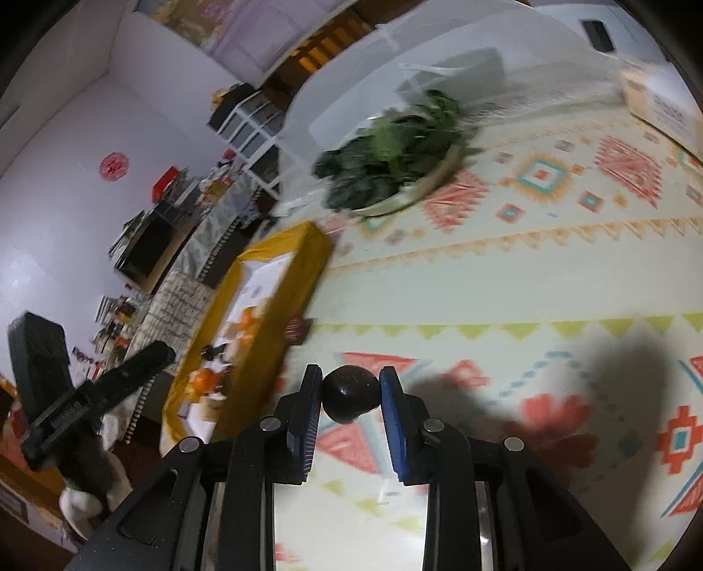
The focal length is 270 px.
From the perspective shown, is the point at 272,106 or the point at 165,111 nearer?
the point at 272,106

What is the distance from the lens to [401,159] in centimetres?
25.4

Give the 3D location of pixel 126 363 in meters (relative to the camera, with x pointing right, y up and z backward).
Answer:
(-0.155, -0.042, -0.139)

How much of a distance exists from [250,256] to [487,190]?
1.287ft

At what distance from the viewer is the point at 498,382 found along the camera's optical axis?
0.417ft

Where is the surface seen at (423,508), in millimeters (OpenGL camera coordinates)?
(41, -111, -111)

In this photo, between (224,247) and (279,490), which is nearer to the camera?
(279,490)

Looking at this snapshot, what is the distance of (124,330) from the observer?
1.120 m

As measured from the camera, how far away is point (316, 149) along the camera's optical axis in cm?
49.6

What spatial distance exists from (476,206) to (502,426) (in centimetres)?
18.0

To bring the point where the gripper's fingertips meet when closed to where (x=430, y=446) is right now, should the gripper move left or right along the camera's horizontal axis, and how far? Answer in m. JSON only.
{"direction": "right", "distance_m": 0.025}

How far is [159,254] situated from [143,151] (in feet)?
3.483

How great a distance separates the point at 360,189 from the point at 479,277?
173 millimetres

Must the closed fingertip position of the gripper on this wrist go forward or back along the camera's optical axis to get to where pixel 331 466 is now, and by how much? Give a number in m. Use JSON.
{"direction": "forward", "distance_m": 0.035}

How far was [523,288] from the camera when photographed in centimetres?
14.4

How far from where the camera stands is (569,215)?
5.43 inches

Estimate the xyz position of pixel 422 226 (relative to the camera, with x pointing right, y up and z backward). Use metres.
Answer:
(0.071, 0.073, -0.243)

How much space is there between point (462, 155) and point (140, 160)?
2235 millimetres

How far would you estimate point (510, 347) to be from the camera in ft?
0.435

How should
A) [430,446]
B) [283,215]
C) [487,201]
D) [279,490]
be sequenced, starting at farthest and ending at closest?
[283,215] > [487,201] > [279,490] > [430,446]

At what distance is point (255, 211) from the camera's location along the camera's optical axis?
571mm

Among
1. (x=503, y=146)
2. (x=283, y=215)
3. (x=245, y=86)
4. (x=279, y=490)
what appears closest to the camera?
(x=279, y=490)

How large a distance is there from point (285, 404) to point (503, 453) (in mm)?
77

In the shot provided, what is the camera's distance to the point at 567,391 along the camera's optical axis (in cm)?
9.7

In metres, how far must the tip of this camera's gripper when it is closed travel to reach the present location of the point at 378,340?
0.079

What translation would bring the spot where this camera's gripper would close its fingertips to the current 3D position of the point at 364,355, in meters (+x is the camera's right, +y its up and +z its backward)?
(0.012, -0.003, -0.077)

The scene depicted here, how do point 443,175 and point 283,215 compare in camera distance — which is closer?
point 443,175
